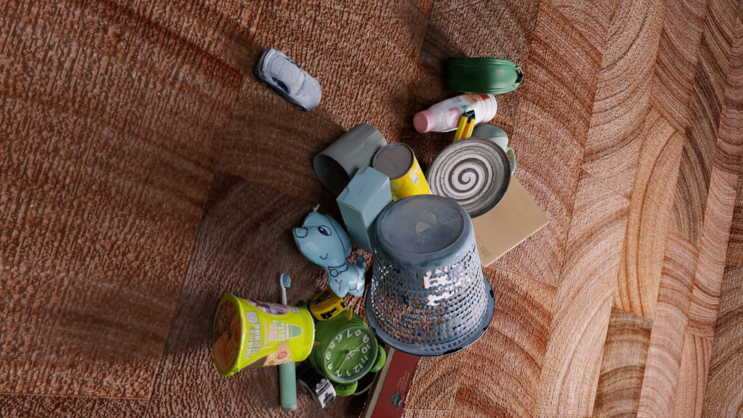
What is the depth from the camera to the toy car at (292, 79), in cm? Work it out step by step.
Edge pixels: (259, 58), (320, 100)
Actual size across the view ~ 11.5 cm
Size in pixels = sqrt((320 - 259)**2 + (100 - 58)**2) = 74 px
Focal length ~ 530 px
Distance from the camera = focal length * actual size / size in pixels = 530 * 11.5 / 74 = 82.4 cm
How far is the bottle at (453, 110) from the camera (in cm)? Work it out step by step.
Edge pixels: (413, 124), (496, 102)
Actual size across the view ~ 17.1 cm
Size in pixels = sqrt((496 - 413)**2 + (124 - 102)**2) = 86 px
Distance from the camera = focal length * actual size / size in pixels = 530 * 17.1 / 86 = 105.4 cm
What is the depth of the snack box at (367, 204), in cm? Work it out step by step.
Edge pixels: (380, 172), (353, 243)
Actual size across the view ~ 12.5 cm
Size in pixels = sqrt((380 - 353)**2 + (243 - 172)**2) = 76 px
Distance from the camera = focal length * actual size / size in pixels = 530 * 12.5 / 76 = 87.2 cm
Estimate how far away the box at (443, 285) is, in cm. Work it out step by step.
Edge pixels: (404, 284), (481, 268)
Actual size across the view ~ 15.6 cm
Size in pixels = sqrt((481 - 404)**2 + (284 - 268)**2) = 79 px
Distance from the camera = focal length * actual size / size in pixels = 530 * 15.6 / 79 = 104.7 cm
